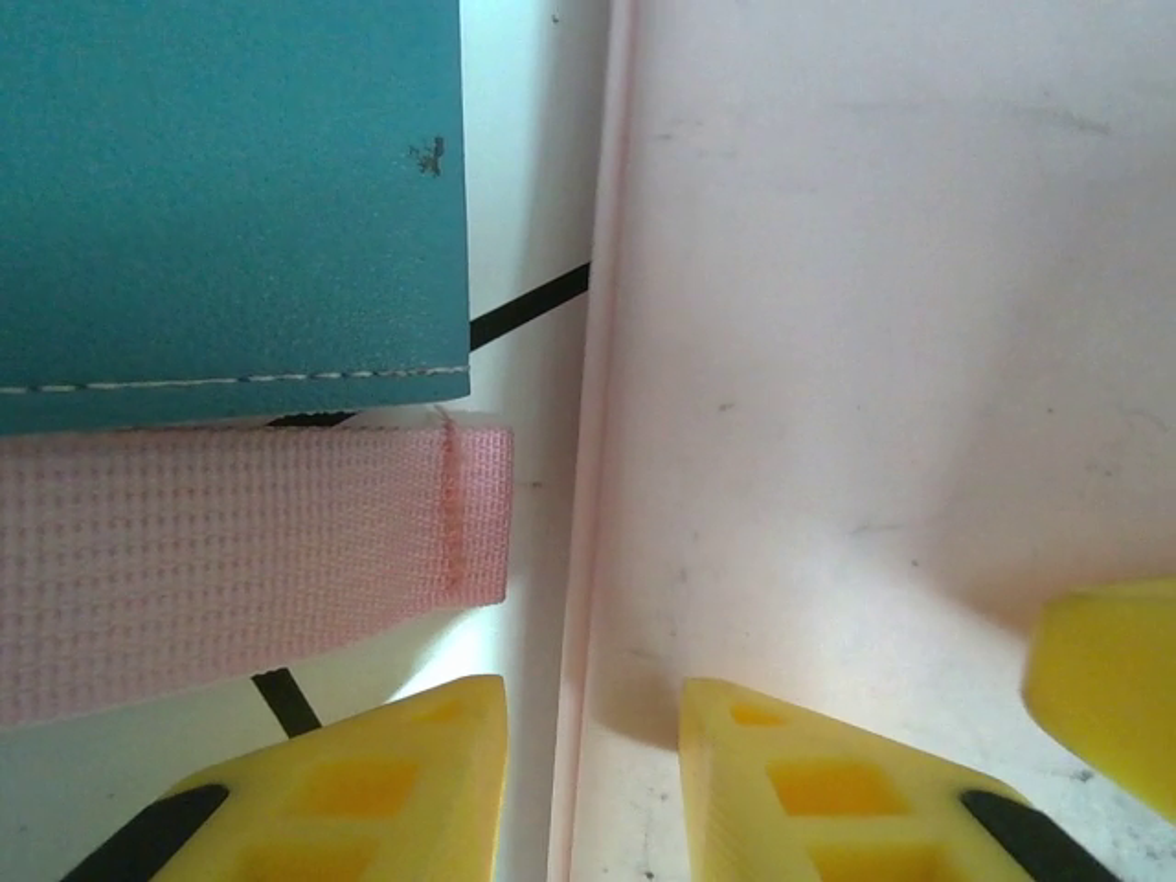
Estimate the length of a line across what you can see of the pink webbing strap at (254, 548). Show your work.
Actual size ≈ 2.6 cm
Edge pixels: (248, 429), (260, 667)
Apparent size = √((260 - 248)² + (667 - 429)²) = 238 px
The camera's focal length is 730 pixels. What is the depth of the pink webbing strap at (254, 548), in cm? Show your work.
Distance from the camera = focal length · actual size / apparent size = 730 · 2.6 / 238 = 8.0 cm
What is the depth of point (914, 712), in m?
0.119
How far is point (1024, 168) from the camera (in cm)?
11.1
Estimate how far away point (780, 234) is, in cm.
11.7
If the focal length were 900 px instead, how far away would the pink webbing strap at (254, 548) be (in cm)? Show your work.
Distance from the camera = focal length · actual size / apparent size = 900 · 2.6 / 238 = 9.8 cm
